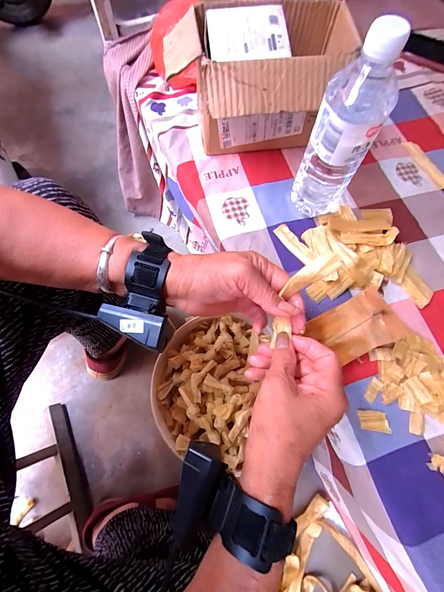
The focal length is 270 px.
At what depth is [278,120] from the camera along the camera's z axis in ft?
1.324

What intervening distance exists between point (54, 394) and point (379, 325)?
69.9 cm

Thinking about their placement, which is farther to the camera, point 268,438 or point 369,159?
point 369,159

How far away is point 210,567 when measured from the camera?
0.622 feet

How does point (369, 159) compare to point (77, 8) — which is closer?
point (369, 159)

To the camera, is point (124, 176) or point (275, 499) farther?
point (124, 176)

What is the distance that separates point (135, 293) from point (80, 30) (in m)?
1.411

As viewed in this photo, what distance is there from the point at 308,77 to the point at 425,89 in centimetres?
37.6

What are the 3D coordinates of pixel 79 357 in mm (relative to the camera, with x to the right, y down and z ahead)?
(-357, 154, 681)

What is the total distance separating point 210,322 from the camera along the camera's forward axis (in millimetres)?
499

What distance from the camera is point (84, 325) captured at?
0.440m

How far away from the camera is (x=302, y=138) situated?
0.444 metres

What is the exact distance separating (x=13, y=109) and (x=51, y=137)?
0.173m

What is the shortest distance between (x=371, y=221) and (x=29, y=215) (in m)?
0.414

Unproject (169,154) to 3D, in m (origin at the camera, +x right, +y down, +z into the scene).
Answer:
(-0.087, -0.234, 0.450)

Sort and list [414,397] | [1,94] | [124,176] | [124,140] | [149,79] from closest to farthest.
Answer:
1. [414,397]
2. [149,79]
3. [124,140]
4. [124,176]
5. [1,94]

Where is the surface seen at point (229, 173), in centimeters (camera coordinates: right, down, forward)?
(1.2, -19.7, 43.6)

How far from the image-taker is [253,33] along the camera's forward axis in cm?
33.8

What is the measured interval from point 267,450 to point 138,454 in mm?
527

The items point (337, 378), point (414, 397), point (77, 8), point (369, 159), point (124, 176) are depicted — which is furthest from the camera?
point (77, 8)

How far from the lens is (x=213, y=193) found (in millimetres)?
417

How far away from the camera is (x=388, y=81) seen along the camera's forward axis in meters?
0.269

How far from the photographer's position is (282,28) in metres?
0.339
